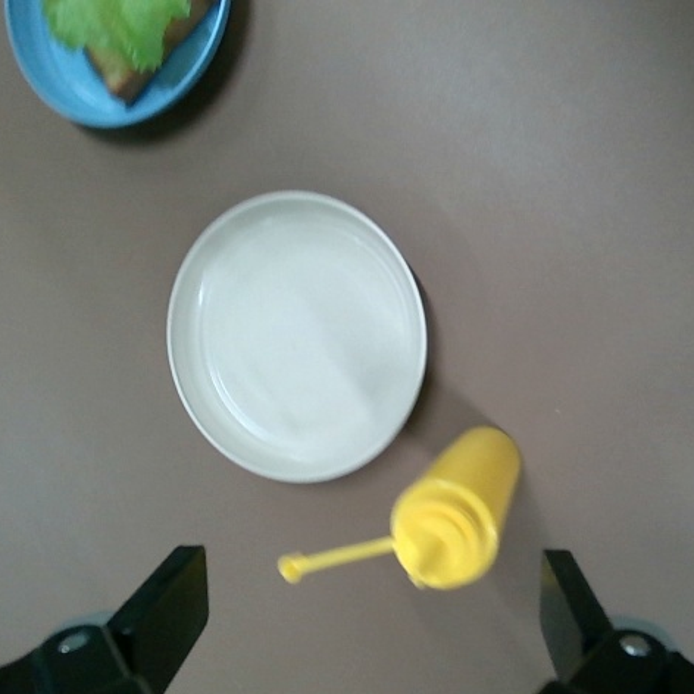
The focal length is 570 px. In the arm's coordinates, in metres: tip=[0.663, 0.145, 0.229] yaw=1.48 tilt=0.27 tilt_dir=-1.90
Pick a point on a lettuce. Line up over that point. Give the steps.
Lettuce: at (127, 28)
Spot straight below the gripper: (456, 465)
Offset right in the picture ≈ -0.250 m
Offset up in the picture ≈ 0.280 m
Picture right, in the arm's axes = (cos(yaw), sin(yaw)) = (cos(1.48), sin(1.48)) = (0.091, 0.996)
Picture up, in the arm's axes = (-sin(yaw), cos(yaw)) = (-0.996, 0.091)
Move = offset right × picture right + offset up × picture up = -0.250 × (0.091, 0.996) + 0.280 × (-0.996, 0.091) = (-0.302, -0.224) m
New position = tip + move = (0.663, 0.145) + (-0.302, -0.224) = (0.361, -0.079) m
Distance to move = √((-0.302)² + (-0.224)²) = 0.376 m
Lined up before the move (within 0.02 m)? 0.376 ≥ 0.02, so no
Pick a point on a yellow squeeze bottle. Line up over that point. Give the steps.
Yellow squeeze bottle: at (447, 518)
Spot straight below the gripper: (456, 465)
Offset right in the picture ≈ 0.004 m
Offset up in the picture ≈ -0.014 m
Picture right, in the arm's axes = (cos(yaw), sin(yaw)) = (cos(1.48), sin(1.48)) = (0.091, 0.996)
Picture up, in the arm's axes = (-sin(yaw), cos(yaw)) = (-0.996, 0.091)
Move = offset right × picture right + offset up × picture up = 0.004 × (0.091, 0.996) + (-0.014) × (-0.996, 0.091) = (0.014, 0.003) m
New position = tip + move = (0.663, 0.145) + (0.014, 0.003) = (0.677, 0.148) m
Distance to move = √(0.014² + 0.003²) = 0.014 m
Lined up before the move (within 0.02 m)? 0.014 < 0.02, so yes
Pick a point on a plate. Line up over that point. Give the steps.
Plate: at (297, 322)
Spot straight below the gripper: (456, 465)
Offset right in the picture ≈ -0.137 m
Offset up in the picture ≈ 0.071 m
Picture right, in the arm's axes = (cos(yaw), sin(yaw)) = (cos(1.48), sin(1.48)) = (0.091, 0.996)
Picture up, in the arm's axes = (-sin(yaw), cos(yaw)) = (-0.996, 0.091)
Move = offset right × picture right + offset up × picture up = -0.137 × (0.091, 0.996) + 0.071 × (-0.996, 0.091) = (-0.083, -0.130) m
New position = tip + move = (0.663, 0.145) + (-0.083, -0.130) = (0.580, 0.015) m
Distance to move = √((-0.083)² + (-0.130)²) = 0.154 m
Lined up before the move (within 0.02 m)? 0.154 ≥ 0.02, so no
